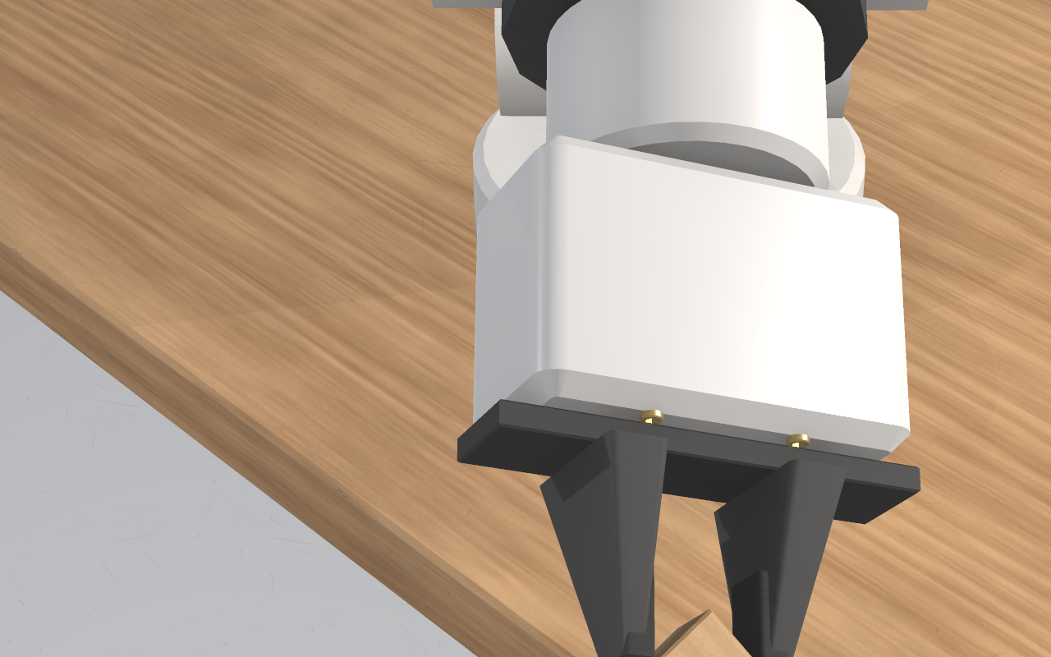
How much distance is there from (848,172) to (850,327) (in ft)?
1.18

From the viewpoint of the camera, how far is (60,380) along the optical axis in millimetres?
2147

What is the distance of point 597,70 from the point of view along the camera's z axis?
21.03 inches

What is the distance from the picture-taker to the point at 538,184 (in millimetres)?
513

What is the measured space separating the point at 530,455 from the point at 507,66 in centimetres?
33.0

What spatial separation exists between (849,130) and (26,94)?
339 mm

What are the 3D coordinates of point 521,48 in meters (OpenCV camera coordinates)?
(-0.001, -0.065, 0.571)

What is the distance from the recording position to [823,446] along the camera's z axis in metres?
0.52

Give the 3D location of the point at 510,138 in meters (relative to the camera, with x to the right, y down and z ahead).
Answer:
(-0.006, -0.070, 0.902)

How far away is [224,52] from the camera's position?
1.03 m

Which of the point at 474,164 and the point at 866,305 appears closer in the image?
the point at 866,305

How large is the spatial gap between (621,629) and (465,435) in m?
0.05

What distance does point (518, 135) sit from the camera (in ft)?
2.96

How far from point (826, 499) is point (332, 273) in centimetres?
40.8

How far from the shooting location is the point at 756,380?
1.676 feet

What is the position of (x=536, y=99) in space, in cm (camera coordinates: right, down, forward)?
(0.4, -7.8, 83.6)

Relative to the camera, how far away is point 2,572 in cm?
194.1

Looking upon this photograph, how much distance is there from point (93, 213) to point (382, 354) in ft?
0.48

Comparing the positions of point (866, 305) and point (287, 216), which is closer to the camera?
point (866, 305)

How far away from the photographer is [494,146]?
2.943 ft

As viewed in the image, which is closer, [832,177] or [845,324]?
[845,324]
